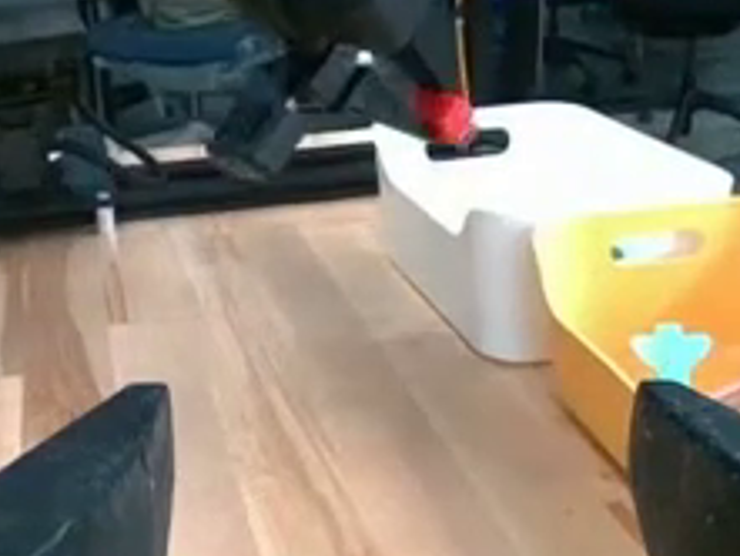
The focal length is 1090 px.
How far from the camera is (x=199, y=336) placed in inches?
22.51

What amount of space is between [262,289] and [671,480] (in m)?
0.544

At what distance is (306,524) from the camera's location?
41.7cm

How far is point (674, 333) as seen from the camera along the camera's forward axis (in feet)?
1.511

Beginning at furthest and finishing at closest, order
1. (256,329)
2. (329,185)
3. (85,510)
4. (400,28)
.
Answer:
(329,185)
(256,329)
(400,28)
(85,510)

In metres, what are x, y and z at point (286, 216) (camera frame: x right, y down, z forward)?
(-0.059, -0.044, 0.758)

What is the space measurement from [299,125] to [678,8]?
125.89 inches

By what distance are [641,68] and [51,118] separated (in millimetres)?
3369

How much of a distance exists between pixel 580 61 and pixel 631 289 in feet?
11.042

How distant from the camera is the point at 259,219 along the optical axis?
75.1 centimetres

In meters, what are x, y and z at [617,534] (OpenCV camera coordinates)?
(0.091, 0.094, 0.408)

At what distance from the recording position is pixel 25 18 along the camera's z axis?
66.7 centimetres

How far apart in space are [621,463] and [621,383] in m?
0.047

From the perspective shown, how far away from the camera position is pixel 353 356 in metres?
0.548

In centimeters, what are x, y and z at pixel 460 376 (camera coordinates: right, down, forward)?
(4.3, 4.7, 52.7)

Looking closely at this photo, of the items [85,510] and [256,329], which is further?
[256,329]

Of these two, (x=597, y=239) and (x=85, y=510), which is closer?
(x=85, y=510)

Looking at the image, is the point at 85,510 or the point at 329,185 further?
the point at 329,185

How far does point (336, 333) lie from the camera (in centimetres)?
57.3

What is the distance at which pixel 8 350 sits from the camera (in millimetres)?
561

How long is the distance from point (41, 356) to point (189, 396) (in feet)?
0.308

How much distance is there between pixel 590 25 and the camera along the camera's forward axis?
3694 mm

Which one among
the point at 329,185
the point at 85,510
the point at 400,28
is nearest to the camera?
the point at 85,510
